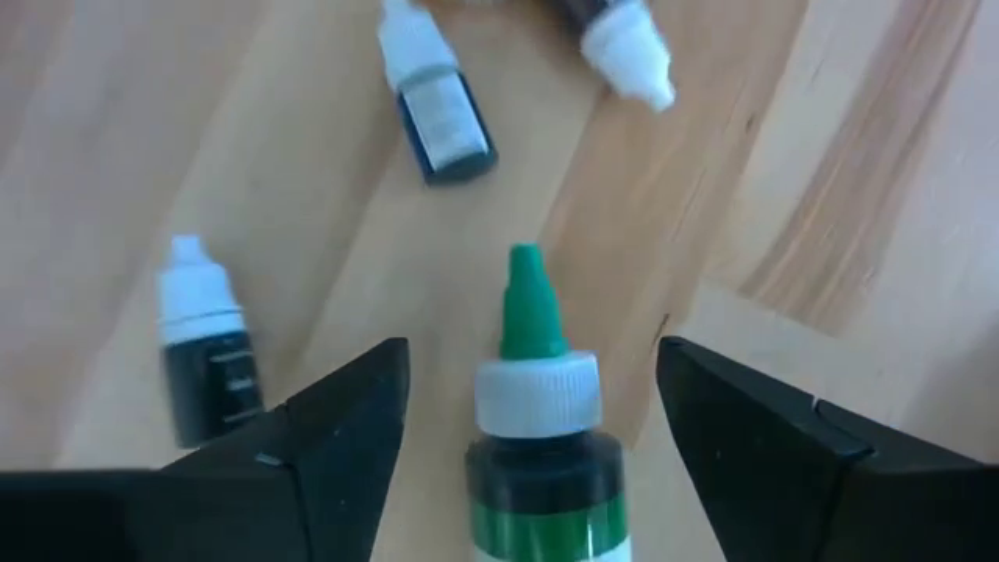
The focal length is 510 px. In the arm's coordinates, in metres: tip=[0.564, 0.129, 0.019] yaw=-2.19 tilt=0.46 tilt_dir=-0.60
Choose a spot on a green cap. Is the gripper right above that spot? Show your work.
Green cap: at (533, 322)
Spot straight below the gripper: (546, 366)
Error right in the picture ≈ -0.003 m
Error up in the picture ≈ 0.009 m
Picture right, in the arm's axes = (cos(yaw), sin(yaw)) = (cos(-2.19), sin(-2.19)) = (-0.580, -0.814)
Picture up, in the arm's axes = (-sin(yaw), cos(yaw)) = (0.814, -0.580)
Move = error right × picture right + error up × picture up = -0.003 × (-0.580, -0.814) + 0.009 × (0.814, -0.580) = (0.009, -0.003) m
New position = tip + move = (0.564, 0.129) + (0.009, -0.003) = (0.573, 0.126) m
Distance to move = √(0.009² + (-0.003)²) = 0.009 m
Lined up (within 0.02 m)? 0.009 < 0.02, so yes
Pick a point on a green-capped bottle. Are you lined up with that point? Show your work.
Green-capped bottle: at (542, 462)
Spot straight below the gripper: (546, 366)
Error right in the picture ≈ -0.001 m
Error up in the picture ≈ -0.017 m
Picture right, in the arm's axes = (cos(yaw), sin(yaw)) = (cos(-2.19), sin(-2.19)) = (-0.580, -0.814)
Picture up, in the arm's axes = (-sin(yaw), cos(yaw)) = (0.814, -0.580)
Move = error right × picture right + error up × picture up = -0.001 × (-0.580, -0.814) + (-0.017) × (0.814, -0.580) = (-0.013, 0.011) m
New position = tip + move = (0.564, 0.129) + (-0.013, 0.011) = (0.551, 0.140) m
Distance to move = √((-0.013)² + 0.011²) = 0.017 m
Lined up (within 0.02 m)? 0.017 < 0.02, so yes
